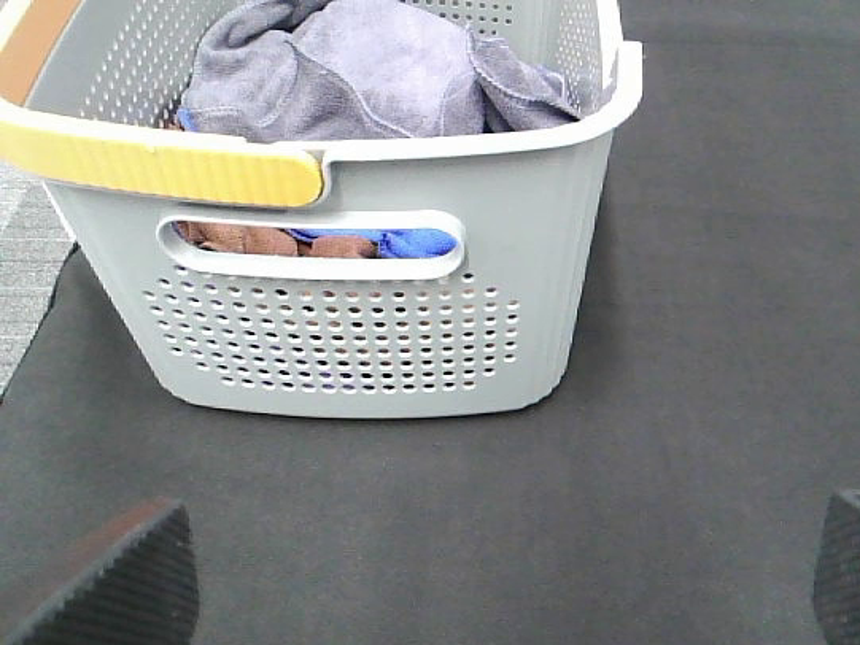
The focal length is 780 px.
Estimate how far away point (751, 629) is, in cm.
36.5
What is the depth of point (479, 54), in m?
0.412
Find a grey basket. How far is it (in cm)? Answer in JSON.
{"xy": [366, 336], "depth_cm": 36.5}
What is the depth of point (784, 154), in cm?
59.7
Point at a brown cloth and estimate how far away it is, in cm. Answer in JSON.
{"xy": [255, 242], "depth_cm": 43.2}
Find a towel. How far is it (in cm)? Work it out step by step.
Position in the image: (366, 72)
Opposite edges: (193, 71), (552, 71)
Span in the image = 552 - 193 = 359 px
Actual span ≈ 23.5 cm
Distance from the camera = focal length × actual span / span in the image = 780 × 23.5 / 359 = 51.1 cm
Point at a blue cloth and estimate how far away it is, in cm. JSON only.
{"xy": [417, 245], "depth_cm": 42.6}
